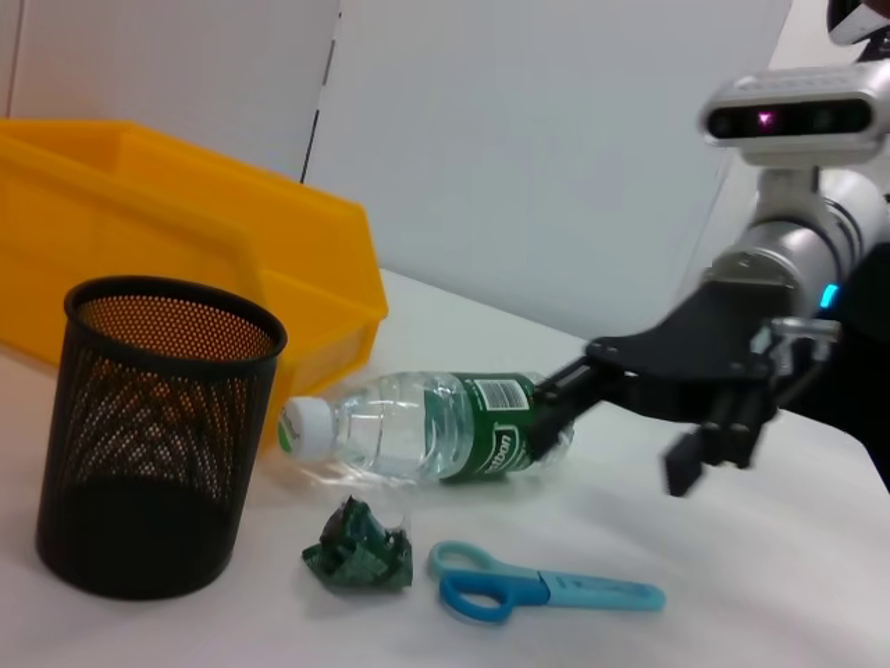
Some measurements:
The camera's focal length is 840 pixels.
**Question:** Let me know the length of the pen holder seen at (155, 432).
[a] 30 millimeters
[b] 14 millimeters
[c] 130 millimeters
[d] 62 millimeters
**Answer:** c

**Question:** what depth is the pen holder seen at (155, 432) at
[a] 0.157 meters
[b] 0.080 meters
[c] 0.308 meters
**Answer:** c

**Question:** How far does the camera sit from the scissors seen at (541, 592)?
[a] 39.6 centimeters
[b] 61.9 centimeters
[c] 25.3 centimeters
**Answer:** a

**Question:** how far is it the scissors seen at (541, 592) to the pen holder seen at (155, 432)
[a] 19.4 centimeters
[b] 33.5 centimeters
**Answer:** a

